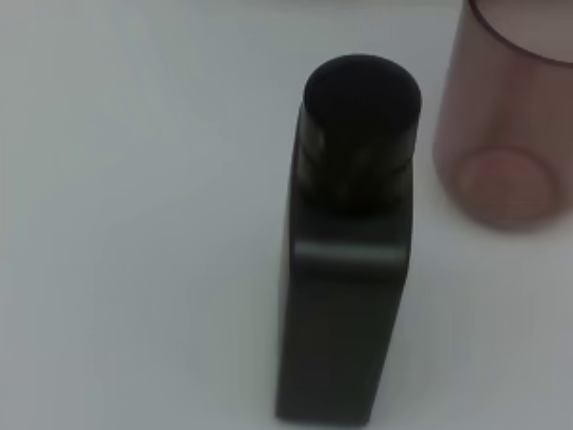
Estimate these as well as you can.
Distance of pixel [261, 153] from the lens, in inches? 18.0 inches.
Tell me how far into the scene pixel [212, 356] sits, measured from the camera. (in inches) 15.7 inches.
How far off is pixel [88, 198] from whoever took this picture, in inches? 17.2 inches.
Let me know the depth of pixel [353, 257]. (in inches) 12.4 inches.
